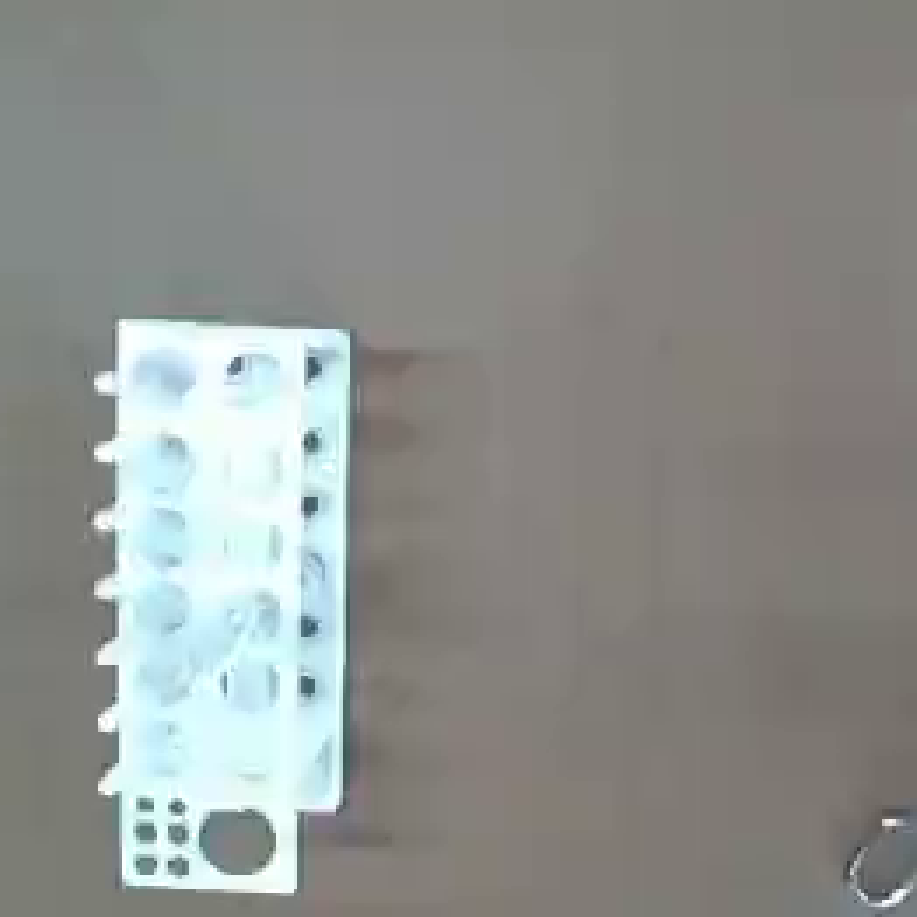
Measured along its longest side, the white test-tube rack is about 0.222 m.
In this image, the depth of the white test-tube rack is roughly 0.520 m.
